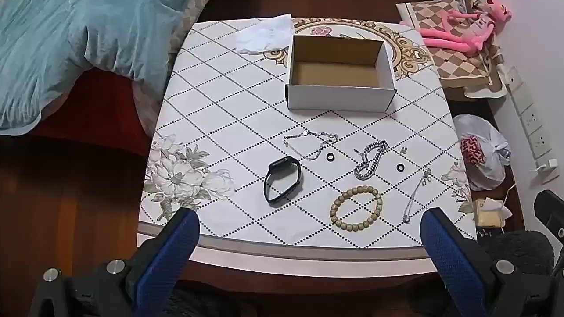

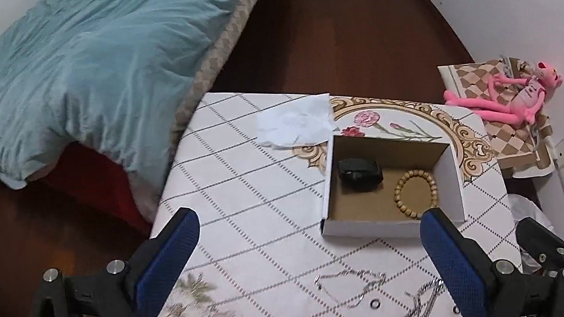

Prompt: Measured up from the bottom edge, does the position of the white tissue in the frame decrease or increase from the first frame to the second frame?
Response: Decrease.

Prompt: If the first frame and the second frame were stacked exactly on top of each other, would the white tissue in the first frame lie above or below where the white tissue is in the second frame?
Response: Above.

